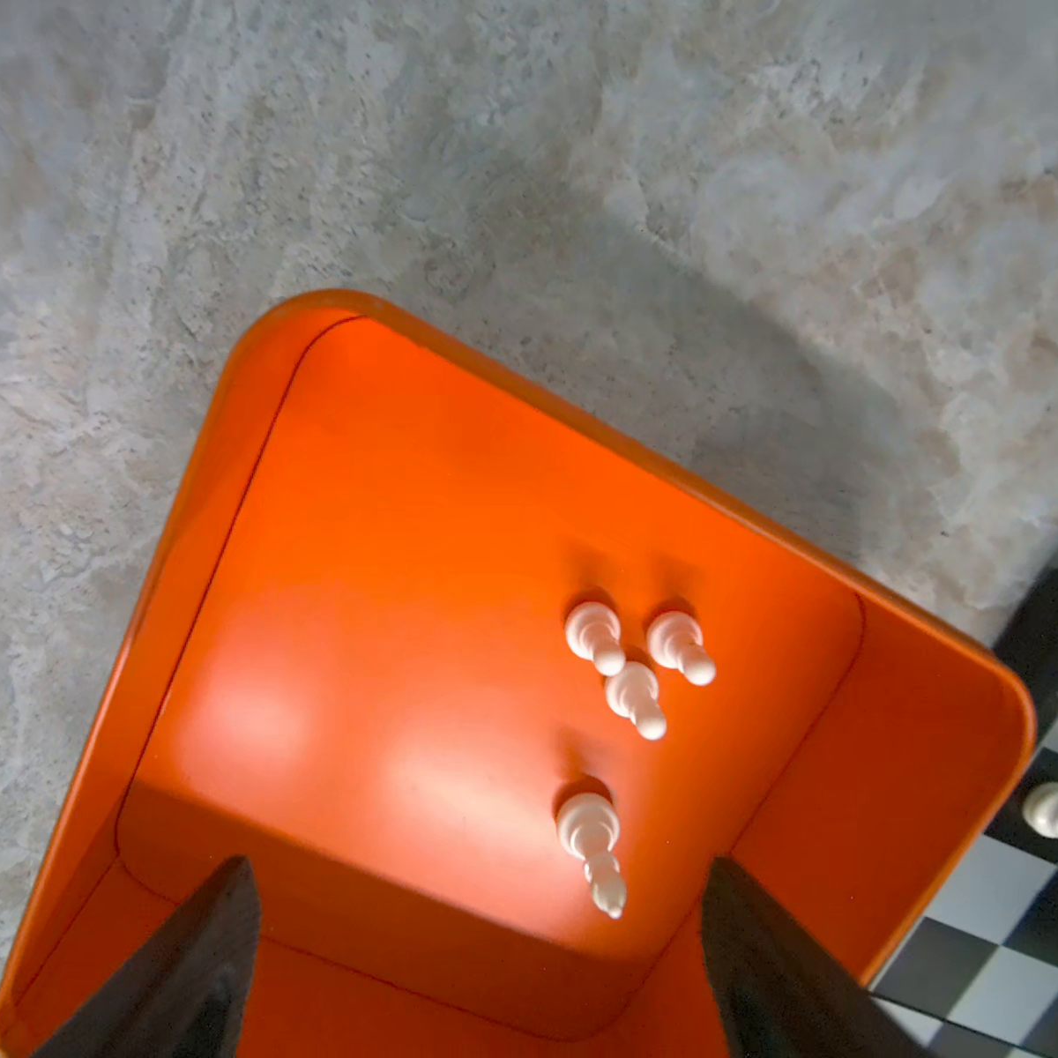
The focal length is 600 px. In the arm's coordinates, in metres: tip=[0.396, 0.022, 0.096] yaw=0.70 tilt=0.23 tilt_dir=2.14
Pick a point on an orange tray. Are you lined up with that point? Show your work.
Orange tray: at (352, 721)
Going straight down, the gripper lands at: (463, 655)
Error right in the picture ≈ -0.033 m
Error up in the picture ≈ -0.019 m
Picture right, in the arm's axes = (cos(yaw), sin(yaw)) = (cos(0.70), sin(0.70)) = (0.765, 0.644)
Picture up, in the arm's axes = (-sin(yaw), cos(yaw)) = (-0.644, 0.765)
Move = error right × picture right + error up × picture up = -0.033 × (0.765, 0.644) + (-0.019) × (-0.644, 0.765) = (-0.013, -0.036) m
New position = tip + move = (0.396, 0.022) + (-0.013, -0.036) = (0.383, -0.014) m
Distance to move = √((-0.013)² + (-0.036)²) = 0.038 m
Lined up (within 0.02 m)? 0.038 ≥ 0.02, so no
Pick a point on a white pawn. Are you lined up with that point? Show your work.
White pawn: at (1057, 813)
Going straight down, the gripper lands at: (463, 655)
Error right in the picture ≈ 0.178 m
Error up in the picture ≈ -0.043 m
Picture right, in the arm's axes = (cos(yaw), sin(yaw)) = (cos(0.70), sin(0.70)) = (0.765, 0.644)
Picture up, in the arm's axes = (-sin(yaw), cos(yaw)) = (-0.644, 0.765)
Move = error right × picture right + error up × picture up = 0.178 × (0.765, 0.644) + (-0.043) × (-0.644, 0.765) = (0.164, 0.082) m
New position = tip + move = (0.396, 0.022) + (0.164, 0.082) = (0.560, 0.104) m
Distance to move = √(0.164² + 0.082²) = 0.183 m
Lined up (within 0.02 m)? 0.183 ≥ 0.02, so no
